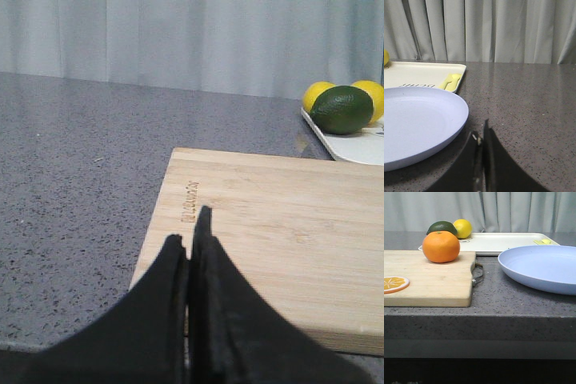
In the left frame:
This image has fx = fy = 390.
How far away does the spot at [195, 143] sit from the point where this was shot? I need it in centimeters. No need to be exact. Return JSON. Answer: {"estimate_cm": 48}
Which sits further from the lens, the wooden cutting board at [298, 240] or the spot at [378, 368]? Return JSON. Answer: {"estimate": "wooden cutting board at [298, 240]"}
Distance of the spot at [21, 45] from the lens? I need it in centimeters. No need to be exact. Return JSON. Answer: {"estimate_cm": 76}
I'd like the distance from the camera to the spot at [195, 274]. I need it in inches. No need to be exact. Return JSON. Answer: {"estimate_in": 5}
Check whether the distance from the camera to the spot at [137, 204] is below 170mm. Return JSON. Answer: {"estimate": false}
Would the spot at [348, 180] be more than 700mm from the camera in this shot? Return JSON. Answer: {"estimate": false}
